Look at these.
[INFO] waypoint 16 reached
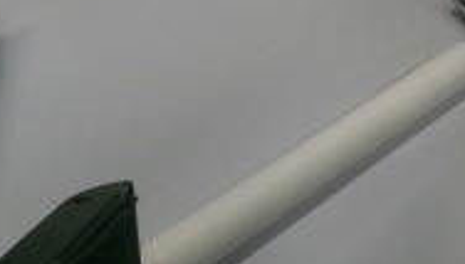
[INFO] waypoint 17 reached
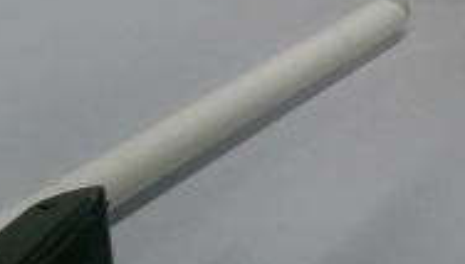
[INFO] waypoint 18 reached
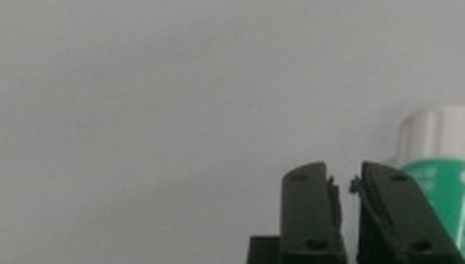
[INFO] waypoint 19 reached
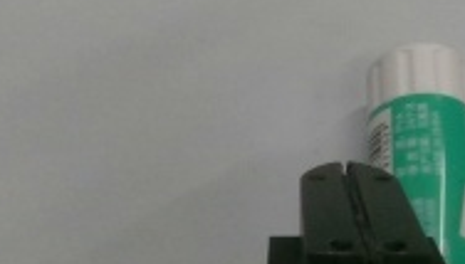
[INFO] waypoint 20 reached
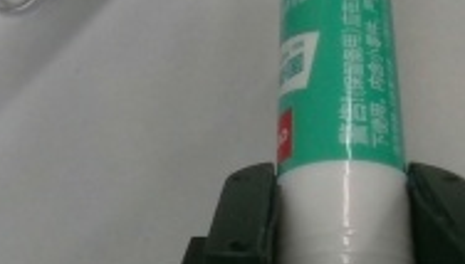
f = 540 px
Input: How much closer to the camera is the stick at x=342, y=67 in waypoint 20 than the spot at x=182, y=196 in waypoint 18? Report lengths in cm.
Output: 5.1
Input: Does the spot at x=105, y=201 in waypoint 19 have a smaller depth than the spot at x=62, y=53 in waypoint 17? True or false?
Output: True.
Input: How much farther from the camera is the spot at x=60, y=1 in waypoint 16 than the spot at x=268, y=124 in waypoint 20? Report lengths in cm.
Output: 4.0
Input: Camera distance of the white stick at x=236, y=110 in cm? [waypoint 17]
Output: 14.8
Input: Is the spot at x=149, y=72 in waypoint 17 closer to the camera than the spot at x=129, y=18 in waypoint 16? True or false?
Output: True.
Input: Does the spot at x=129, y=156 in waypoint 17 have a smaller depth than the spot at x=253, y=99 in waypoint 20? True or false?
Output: True.
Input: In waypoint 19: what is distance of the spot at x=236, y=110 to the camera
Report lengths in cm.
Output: 14.8
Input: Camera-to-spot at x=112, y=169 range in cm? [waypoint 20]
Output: 15.9
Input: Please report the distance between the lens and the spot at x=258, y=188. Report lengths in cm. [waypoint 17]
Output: 14.3
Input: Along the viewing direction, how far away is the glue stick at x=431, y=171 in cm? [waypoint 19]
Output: 9.9
